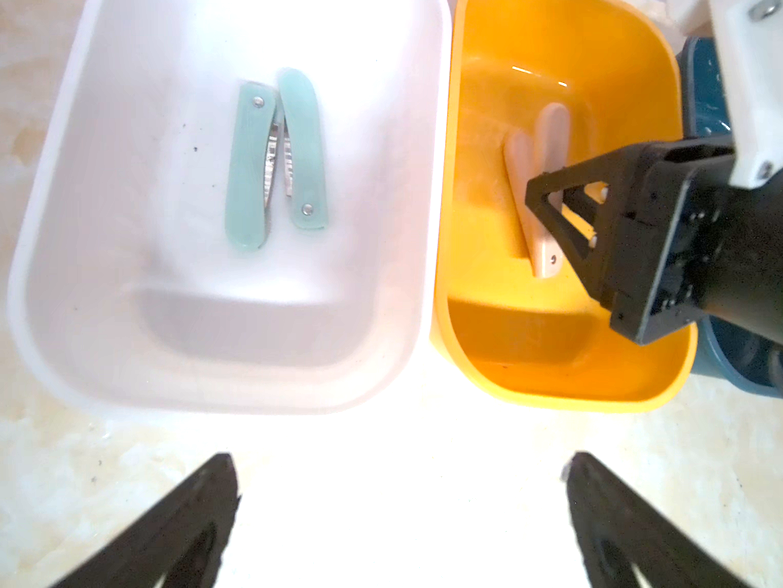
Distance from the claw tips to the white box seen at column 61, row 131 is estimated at 16.8 cm.
